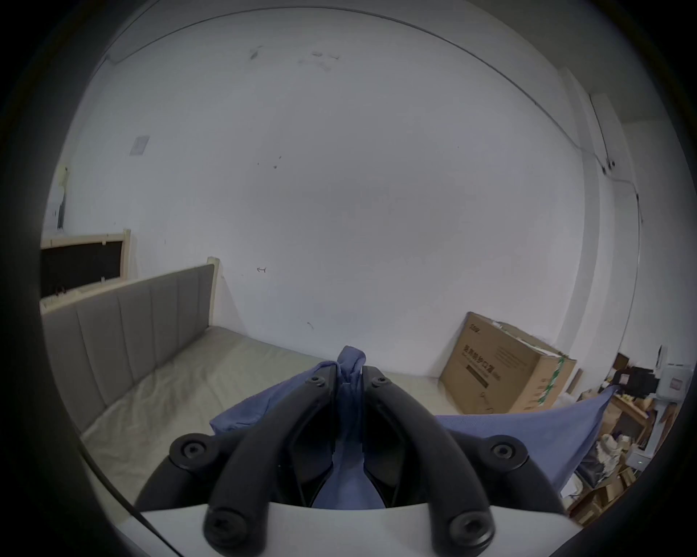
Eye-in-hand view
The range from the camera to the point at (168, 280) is 0.591 meters.
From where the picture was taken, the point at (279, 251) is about 1.013 meters away.
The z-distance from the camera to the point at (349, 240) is 1.030 meters.
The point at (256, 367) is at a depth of 0.827 meters.
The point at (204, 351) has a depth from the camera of 0.768 meters.
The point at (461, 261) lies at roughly 1.090 meters from the camera.
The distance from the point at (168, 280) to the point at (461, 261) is 1.438 meters.
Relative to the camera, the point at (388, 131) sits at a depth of 0.933 meters.
